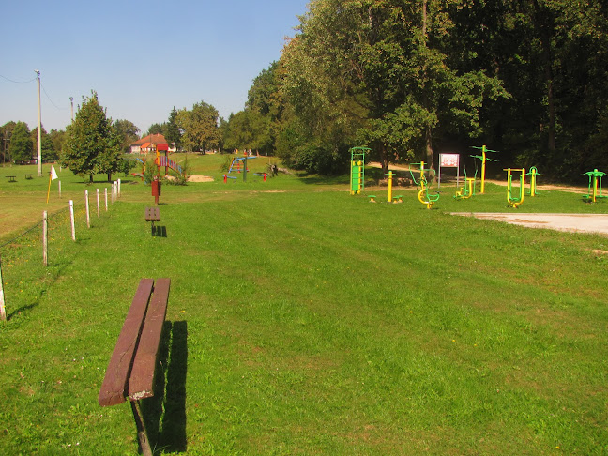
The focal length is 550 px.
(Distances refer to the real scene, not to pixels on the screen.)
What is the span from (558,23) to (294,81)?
51.5 ft

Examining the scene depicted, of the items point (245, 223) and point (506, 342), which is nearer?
point (506, 342)

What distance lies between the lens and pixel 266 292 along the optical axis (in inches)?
324

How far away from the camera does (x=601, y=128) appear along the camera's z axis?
1192 inches

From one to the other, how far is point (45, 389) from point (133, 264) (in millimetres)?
5537

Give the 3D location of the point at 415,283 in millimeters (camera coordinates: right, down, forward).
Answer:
(1769, 888, 8695)

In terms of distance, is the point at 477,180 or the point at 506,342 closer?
the point at 506,342

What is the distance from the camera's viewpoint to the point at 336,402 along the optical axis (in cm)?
457

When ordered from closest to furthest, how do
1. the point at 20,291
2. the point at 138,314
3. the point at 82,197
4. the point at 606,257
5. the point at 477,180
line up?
1. the point at 138,314
2. the point at 20,291
3. the point at 606,257
4. the point at 82,197
5. the point at 477,180

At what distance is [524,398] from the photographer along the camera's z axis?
4.64 m

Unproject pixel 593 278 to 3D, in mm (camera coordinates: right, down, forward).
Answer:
(4660, 808, 8797)

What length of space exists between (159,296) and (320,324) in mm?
1951

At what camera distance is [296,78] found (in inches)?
1359

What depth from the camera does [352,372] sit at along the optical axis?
5.18m

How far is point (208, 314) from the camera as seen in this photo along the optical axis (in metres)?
7.07

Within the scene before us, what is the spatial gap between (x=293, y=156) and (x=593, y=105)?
2715 centimetres

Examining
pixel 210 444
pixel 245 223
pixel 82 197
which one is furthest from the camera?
pixel 82 197

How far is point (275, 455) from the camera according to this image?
3826 mm

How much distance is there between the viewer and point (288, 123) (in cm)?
5753

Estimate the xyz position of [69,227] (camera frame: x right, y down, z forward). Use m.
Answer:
(-6.41, -0.01, 14.97)

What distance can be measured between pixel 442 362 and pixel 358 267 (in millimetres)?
4590

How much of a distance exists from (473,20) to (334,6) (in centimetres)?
954

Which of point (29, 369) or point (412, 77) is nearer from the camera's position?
point (29, 369)
